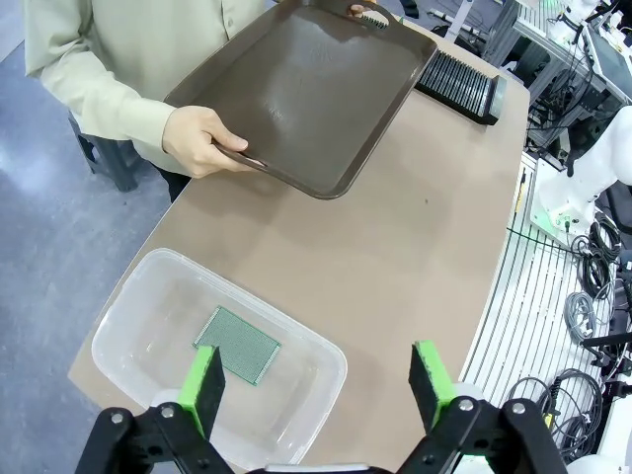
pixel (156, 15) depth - 17.3 inches.
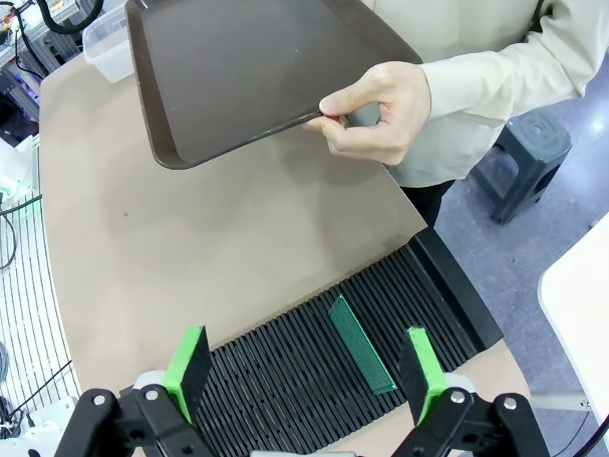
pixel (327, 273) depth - 19.7 inches.
